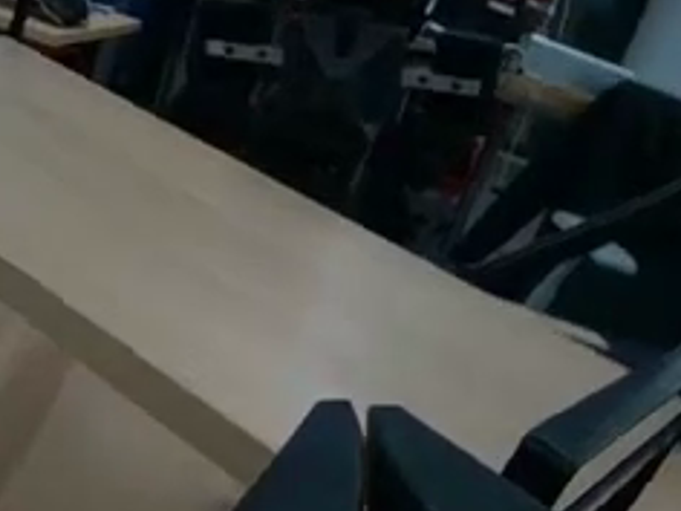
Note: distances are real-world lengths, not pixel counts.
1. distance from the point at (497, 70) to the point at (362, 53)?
Around 9.6 cm.
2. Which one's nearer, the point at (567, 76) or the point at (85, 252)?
The point at (85, 252) is nearer the lens.
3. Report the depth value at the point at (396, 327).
It's about 30.2 cm away.
